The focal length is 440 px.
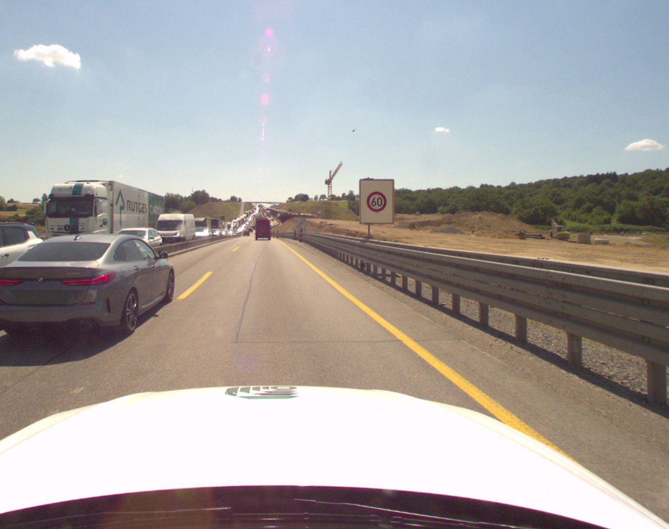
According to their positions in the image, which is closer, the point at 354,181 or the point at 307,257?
the point at 354,181

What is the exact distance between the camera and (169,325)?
6.49 metres

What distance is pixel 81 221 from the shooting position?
19.6m

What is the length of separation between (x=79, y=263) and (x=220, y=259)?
595 inches

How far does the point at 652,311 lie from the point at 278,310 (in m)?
5.09

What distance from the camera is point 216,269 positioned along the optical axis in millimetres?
14907

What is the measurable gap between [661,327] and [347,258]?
15.3 meters

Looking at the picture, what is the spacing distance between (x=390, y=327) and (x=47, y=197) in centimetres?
1942

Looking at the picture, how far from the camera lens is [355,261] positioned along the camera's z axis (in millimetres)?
16917

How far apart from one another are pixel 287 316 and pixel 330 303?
165 cm

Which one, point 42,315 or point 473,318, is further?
point 473,318

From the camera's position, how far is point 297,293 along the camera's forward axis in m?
9.95

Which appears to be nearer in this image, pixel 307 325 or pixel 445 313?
pixel 307 325

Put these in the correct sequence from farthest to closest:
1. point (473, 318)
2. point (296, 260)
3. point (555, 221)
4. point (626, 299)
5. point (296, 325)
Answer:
1. point (555, 221)
2. point (296, 260)
3. point (473, 318)
4. point (296, 325)
5. point (626, 299)

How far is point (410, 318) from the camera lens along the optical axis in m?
7.56

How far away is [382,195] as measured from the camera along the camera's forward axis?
16192 mm

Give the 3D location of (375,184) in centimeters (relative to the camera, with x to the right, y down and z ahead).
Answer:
(138, -286, 1608)

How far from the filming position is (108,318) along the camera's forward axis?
5019 millimetres

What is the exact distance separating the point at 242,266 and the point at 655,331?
13.7 metres

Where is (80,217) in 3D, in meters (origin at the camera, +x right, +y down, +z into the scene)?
(-12.51, -2.23, 19.56)

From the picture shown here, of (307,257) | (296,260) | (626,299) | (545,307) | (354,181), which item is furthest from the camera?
(307,257)

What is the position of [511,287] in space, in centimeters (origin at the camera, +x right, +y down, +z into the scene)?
(225, 27, 635)

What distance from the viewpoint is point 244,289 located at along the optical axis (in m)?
10.3
